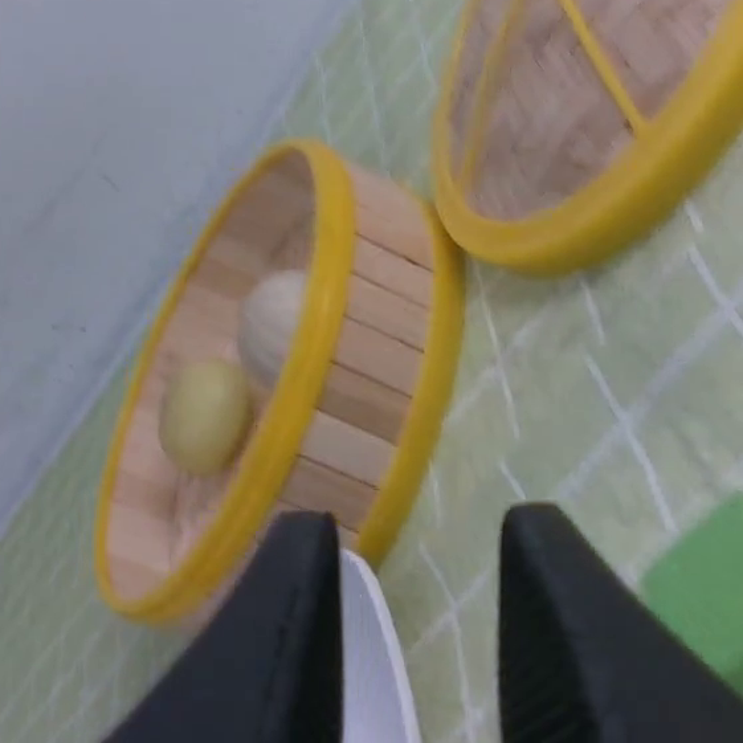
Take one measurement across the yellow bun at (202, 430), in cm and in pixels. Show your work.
Actual size ≈ 5.4 cm
Opposite edges: (194, 473), (217, 359)
Size in the image = √((217 − 194)² + (473 − 359)²) = 116 px
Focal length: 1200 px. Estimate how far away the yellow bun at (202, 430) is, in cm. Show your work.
Distance = focal length × actual size / size in the image = 1200 × 5.4 / 116 = 55.9 cm
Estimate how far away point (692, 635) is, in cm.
26.2
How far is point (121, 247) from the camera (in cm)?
93.7
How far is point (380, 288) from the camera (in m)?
0.473
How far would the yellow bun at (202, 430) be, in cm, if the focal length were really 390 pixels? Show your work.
Distance = focal length × actual size / size in the image = 390 × 5.4 / 116 = 18.2 cm
